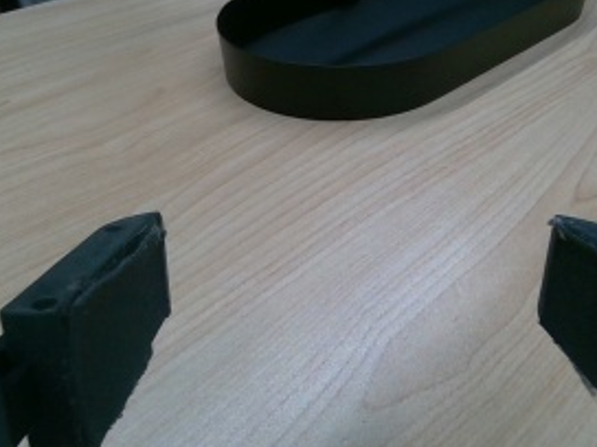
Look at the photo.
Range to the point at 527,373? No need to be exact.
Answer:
14cm
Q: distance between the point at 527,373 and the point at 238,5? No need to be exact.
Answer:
27cm
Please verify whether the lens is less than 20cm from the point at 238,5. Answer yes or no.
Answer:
No
